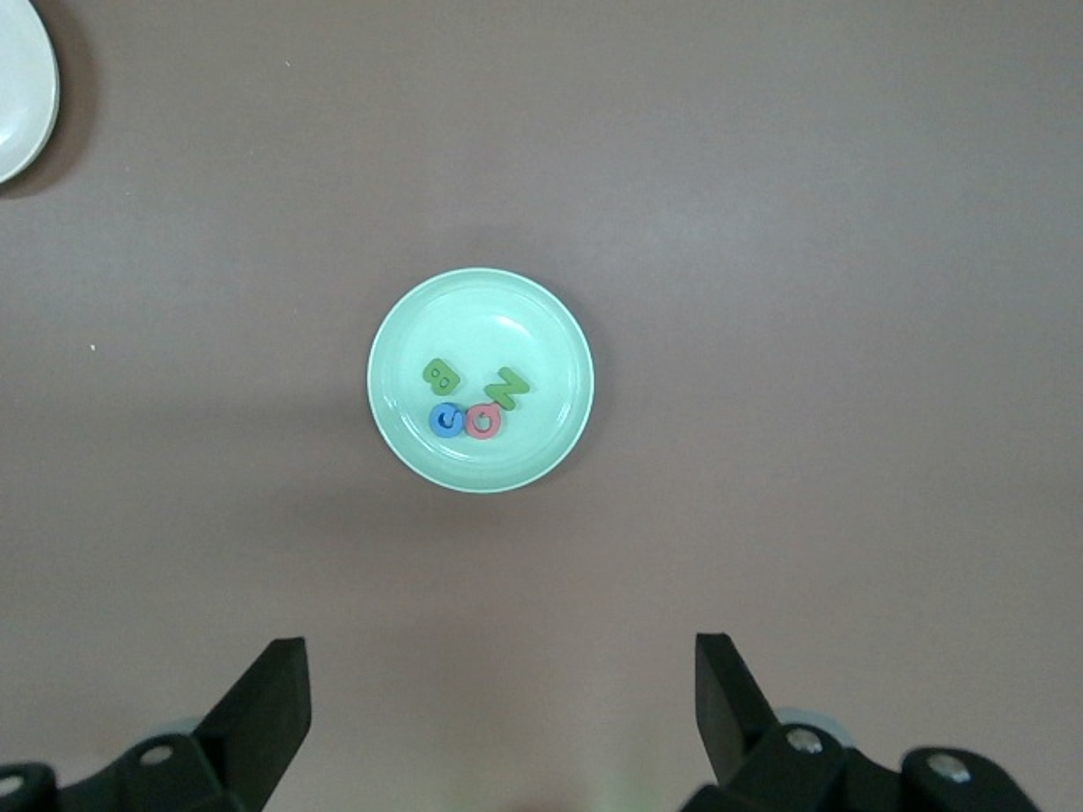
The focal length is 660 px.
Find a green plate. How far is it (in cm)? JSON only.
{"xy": [510, 325], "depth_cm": 58.2}
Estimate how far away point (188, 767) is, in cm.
10.0
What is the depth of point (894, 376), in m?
0.587
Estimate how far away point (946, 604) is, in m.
0.619
